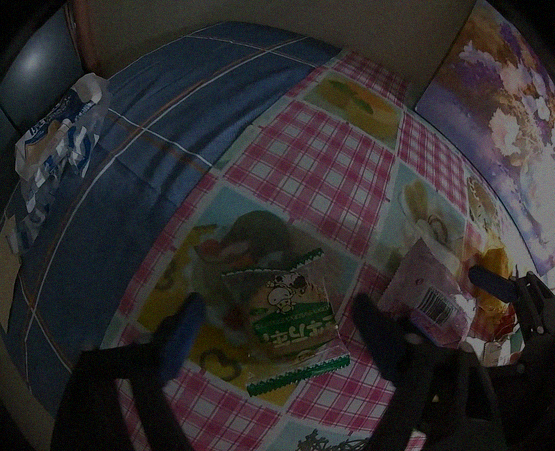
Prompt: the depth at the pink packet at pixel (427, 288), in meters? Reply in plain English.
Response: Looking through the camera, the pink packet at pixel (427, 288) is about 0.115 meters away.

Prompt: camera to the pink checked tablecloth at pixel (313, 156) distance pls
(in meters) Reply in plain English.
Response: The depth at the pink checked tablecloth at pixel (313, 156) is 0.169 meters.

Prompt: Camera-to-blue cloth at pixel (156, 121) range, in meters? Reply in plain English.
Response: The distance between the lens and the blue cloth at pixel (156, 121) is 0.163 meters.

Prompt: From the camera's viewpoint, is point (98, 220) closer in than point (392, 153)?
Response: yep

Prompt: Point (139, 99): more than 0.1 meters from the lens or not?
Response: yep

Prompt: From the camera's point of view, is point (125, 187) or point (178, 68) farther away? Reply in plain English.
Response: Seen from the camera, of point (178, 68) and point (125, 187) the further one is point (178, 68).

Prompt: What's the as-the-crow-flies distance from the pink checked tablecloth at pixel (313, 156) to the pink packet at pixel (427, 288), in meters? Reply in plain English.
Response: The distance of the pink checked tablecloth at pixel (313, 156) from the pink packet at pixel (427, 288) is about 0.136 meters.

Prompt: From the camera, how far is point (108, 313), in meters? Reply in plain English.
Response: Along the camera's viewing axis, point (108, 313) is 0.110 meters out.

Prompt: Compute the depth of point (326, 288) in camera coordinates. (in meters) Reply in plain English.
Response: In camera coordinates, point (326, 288) has a depth of 0.139 meters.

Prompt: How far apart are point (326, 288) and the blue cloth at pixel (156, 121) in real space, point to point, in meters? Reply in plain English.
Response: The segment joining point (326, 288) and the blue cloth at pixel (156, 121) has a length of 0.214 meters.

